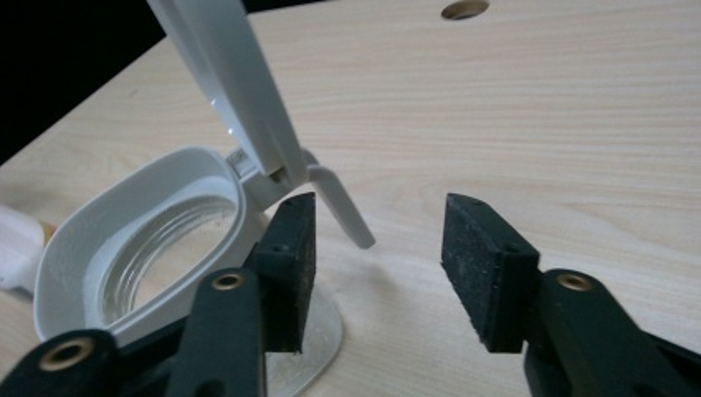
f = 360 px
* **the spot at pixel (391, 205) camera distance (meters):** 0.23
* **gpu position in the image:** gpu not visible
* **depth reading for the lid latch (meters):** 0.17
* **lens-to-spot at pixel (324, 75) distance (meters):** 0.38
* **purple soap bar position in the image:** no purple soap bar visible
